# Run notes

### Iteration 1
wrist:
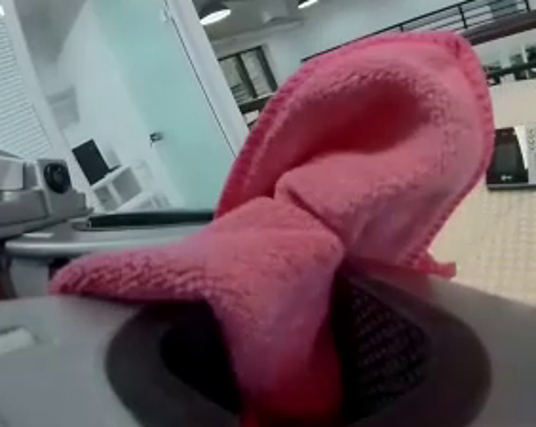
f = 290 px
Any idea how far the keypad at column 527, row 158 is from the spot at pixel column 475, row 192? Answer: Approximately 0.14 metres.
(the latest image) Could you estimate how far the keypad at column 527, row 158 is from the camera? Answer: 0.45 metres from the camera.

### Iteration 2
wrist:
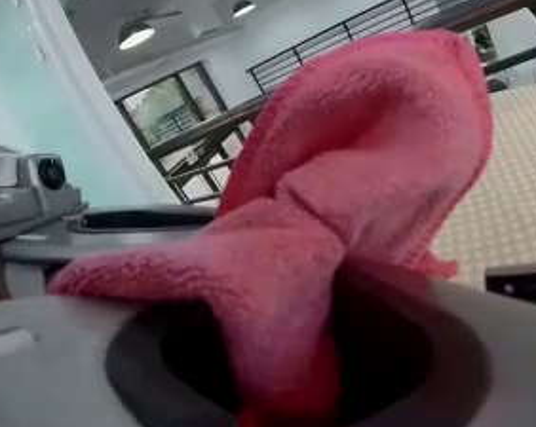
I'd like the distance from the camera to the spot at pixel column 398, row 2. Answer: Close to 4.79 metres.
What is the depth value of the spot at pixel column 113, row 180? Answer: 1.63 metres.
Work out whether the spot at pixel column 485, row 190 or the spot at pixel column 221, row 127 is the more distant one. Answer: It would be the spot at pixel column 221, row 127.

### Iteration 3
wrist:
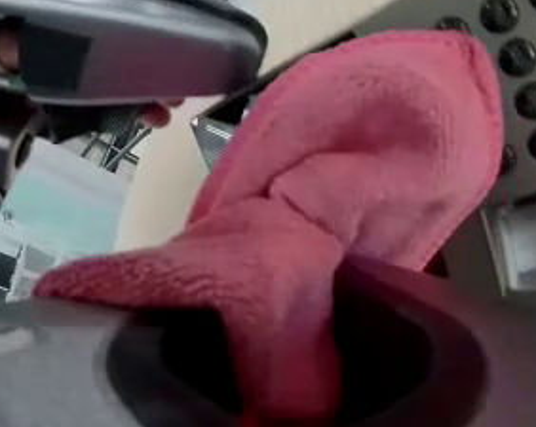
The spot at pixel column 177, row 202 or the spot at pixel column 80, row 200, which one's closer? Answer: Pretty sure it's the spot at pixel column 177, row 202.
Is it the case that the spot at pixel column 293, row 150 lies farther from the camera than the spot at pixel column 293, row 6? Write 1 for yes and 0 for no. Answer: 0
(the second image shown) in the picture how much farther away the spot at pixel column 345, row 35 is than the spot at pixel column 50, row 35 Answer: 4.40 metres behind.
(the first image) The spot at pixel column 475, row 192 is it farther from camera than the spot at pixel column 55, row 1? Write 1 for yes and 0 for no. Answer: 0
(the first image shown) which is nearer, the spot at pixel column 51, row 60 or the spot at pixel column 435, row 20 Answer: The spot at pixel column 51, row 60.
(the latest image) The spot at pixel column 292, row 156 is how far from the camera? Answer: Around 0.07 metres.
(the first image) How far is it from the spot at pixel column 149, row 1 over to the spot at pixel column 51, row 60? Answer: 0.79 metres or so.
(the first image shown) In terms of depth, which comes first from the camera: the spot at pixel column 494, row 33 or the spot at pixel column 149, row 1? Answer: Should be the spot at pixel column 494, row 33.
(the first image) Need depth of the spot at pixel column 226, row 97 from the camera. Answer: Close to 1.92 metres.
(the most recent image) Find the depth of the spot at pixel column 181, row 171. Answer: 0.42 metres.
